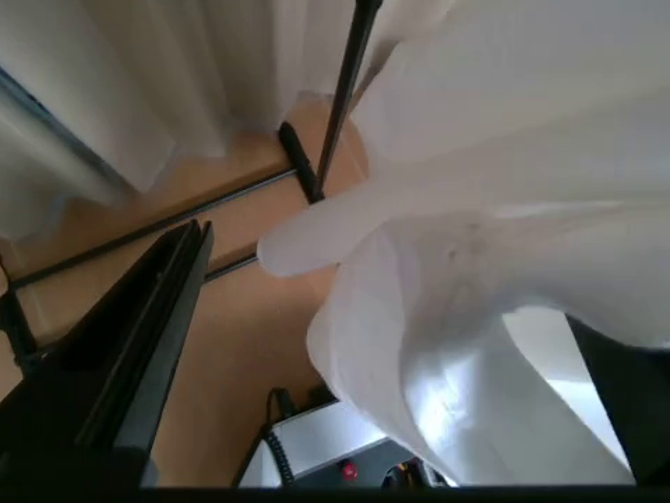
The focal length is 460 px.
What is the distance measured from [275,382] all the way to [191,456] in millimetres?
246

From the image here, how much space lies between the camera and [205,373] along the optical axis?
1.075 m

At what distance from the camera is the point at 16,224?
989 mm

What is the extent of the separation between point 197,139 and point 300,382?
2.007 ft

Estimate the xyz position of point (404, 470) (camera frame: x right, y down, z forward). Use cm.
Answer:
(13.4, 42.5, 88.4)

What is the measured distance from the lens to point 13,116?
65.9 cm

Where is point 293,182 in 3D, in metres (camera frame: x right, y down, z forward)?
(-0.106, -0.177, 1.170)

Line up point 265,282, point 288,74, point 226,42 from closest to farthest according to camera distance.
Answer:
1. point 226,42
2. point 288,74
3. point 265,282

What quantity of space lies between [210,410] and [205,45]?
0.777 metres

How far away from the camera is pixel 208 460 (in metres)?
1.042

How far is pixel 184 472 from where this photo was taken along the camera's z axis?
3.375ft

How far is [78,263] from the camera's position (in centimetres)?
107.8

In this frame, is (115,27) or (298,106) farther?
(298,106)

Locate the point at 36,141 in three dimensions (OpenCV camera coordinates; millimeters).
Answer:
(-475, -175, 729)

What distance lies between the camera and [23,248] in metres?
1.072

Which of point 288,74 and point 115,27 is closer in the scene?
point 115,27

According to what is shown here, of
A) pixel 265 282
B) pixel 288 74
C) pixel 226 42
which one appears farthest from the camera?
pixel 265 282

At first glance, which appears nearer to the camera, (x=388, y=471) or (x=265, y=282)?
(x=388, y=471)

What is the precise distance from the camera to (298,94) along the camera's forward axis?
118.0 centimetres

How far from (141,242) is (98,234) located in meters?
0.103

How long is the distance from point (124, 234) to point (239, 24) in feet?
1.947

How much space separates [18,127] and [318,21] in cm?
56.3

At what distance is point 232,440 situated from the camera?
3.466 feet
